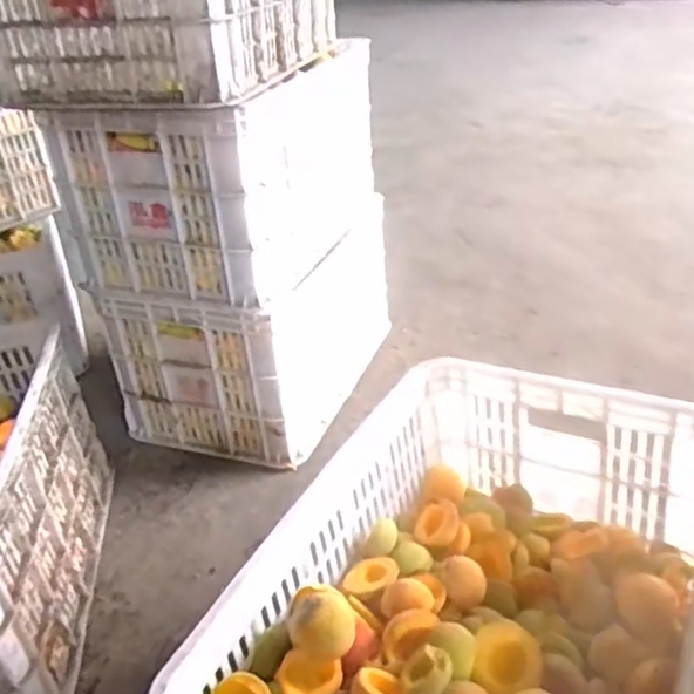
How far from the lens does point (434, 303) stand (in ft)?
5.671

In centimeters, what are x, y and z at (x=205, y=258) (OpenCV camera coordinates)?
(-19.4, -12.1, 97.7)

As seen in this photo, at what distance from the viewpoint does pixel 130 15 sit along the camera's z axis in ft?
2.450

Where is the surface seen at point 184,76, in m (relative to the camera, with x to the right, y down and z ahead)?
(-0.182, -0.304, 0.801)

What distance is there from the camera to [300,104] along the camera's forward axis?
0.993m

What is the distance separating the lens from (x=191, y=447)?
1.124 m

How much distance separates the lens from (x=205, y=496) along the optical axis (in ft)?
3.675

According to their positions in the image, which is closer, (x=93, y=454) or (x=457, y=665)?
(x=457, y=665)

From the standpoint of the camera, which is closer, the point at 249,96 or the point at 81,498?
the point at 249,96

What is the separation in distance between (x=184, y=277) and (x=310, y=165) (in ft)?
0.792

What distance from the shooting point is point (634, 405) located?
0.725 m

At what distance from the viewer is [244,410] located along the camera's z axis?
1.080 meters

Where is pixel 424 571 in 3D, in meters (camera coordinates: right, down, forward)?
(0.078, 0.224, 0.710)

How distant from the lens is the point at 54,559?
33.70 inches

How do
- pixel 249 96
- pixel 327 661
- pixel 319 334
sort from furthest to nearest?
pixel 319 334
pixel 249 96
pixel 327 661

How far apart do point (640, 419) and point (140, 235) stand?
2.288ft

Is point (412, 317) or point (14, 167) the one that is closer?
point (14, 167)

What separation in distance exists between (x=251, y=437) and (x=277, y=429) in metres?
0.048

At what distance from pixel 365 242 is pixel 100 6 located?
56.2 centimetres

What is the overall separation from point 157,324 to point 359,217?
376 millimetres

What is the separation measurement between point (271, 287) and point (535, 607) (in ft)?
1.781

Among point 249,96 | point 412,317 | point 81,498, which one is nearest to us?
point 249,96

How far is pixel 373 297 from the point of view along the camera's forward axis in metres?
1.296
